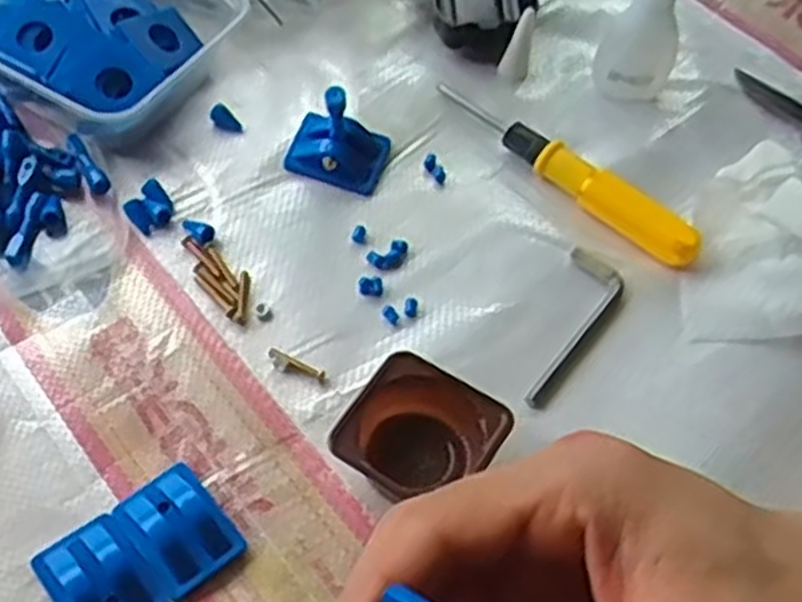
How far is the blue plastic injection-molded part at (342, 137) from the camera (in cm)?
42.8
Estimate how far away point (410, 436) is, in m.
0.345
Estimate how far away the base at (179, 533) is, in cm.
34.7
